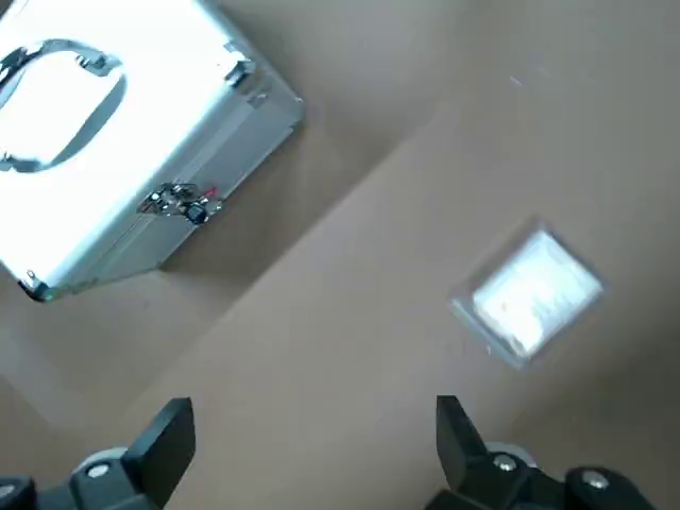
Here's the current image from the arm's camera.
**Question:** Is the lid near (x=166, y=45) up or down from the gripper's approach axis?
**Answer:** up

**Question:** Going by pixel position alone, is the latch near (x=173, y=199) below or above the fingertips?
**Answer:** above

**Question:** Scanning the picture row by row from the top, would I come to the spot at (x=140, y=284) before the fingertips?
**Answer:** yes

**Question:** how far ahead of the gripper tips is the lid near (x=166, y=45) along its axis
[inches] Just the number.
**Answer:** 5.4

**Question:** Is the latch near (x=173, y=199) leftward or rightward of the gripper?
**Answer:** left

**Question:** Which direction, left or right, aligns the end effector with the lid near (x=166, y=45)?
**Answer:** left

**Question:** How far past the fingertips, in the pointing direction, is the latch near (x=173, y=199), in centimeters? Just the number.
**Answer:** 17.6

